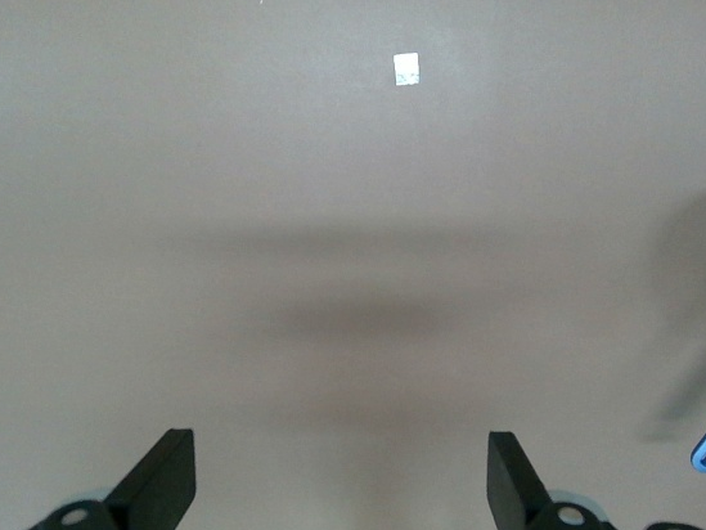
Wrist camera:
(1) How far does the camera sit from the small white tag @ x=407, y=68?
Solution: 50.8cm
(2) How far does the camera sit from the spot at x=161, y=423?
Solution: 63.0cm
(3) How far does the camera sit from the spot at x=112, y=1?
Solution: 50.3cm
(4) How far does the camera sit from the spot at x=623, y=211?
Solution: 53.8cm
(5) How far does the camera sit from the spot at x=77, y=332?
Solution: 60.1cm
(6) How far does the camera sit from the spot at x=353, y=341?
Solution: 59.1cm
